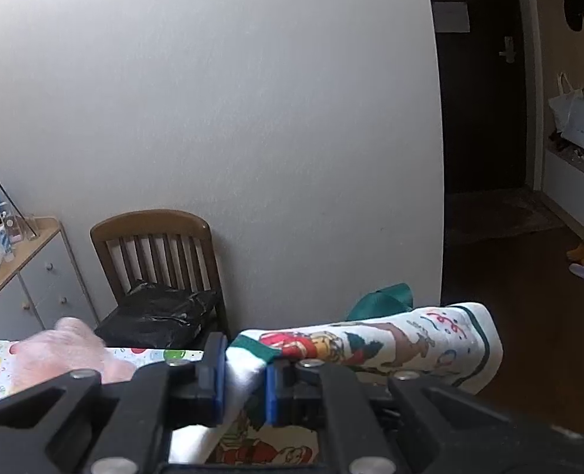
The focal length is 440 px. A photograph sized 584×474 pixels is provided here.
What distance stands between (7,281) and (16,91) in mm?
613

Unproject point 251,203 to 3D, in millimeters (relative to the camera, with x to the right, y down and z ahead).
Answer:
(-120, -99, 1293)

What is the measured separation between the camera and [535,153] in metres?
2.57

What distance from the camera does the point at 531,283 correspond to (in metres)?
1.90

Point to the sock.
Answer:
(402, 340)

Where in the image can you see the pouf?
[67,352]

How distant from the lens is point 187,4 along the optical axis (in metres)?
1.05

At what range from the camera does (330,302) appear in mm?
1433

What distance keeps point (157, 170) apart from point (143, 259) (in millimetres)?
306

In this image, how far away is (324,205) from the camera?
129.0 cm

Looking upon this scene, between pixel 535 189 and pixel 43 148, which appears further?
pixel 535 189

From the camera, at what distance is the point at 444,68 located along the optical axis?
246.2 cm

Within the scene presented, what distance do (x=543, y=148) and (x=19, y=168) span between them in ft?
9.50

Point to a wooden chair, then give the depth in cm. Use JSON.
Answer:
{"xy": [155, 252], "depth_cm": 135.5}

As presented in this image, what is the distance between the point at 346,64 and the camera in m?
1.11

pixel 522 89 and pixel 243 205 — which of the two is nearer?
pixel 243 205

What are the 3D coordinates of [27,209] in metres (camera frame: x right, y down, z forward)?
(-0.910, -0.099, 1.316)

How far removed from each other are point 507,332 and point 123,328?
1471 millimetres

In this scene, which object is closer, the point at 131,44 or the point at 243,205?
the point at 131,44

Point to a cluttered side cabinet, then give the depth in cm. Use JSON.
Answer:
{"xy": [20, 276], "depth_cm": 108.0}

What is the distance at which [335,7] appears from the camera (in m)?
1.04

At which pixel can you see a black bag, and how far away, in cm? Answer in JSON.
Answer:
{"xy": [161, 314], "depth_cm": 122.2}
